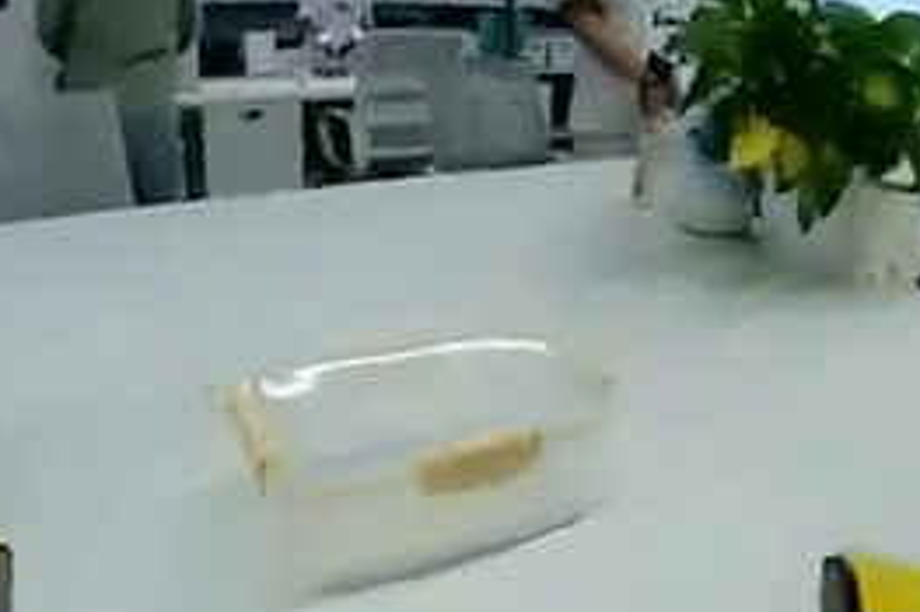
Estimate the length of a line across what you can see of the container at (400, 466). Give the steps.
True size ≈ 16.5 cm
Edges: (259, 494), (604, 414)
Apparent size = √((604 − 259)² + (494 − 414)²) = 354 px
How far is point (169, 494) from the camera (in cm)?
37.6
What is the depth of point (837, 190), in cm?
65.0
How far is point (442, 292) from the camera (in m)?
0.704
